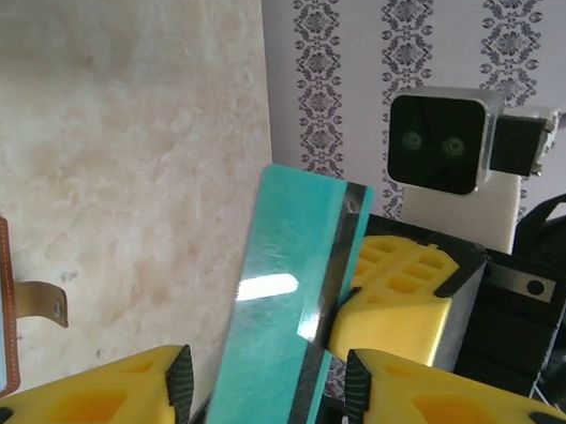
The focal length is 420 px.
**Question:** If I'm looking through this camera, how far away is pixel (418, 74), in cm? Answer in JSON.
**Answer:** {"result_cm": 62.1}

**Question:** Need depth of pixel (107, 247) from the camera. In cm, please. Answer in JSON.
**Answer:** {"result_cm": 31.9}

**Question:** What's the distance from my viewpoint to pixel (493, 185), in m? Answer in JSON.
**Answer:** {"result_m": 0.182}

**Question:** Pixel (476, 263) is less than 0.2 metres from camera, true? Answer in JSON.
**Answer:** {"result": true}

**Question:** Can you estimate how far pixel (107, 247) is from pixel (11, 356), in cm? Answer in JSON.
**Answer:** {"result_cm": 10.5}

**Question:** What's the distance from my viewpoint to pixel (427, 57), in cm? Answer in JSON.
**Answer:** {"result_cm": 61.2}

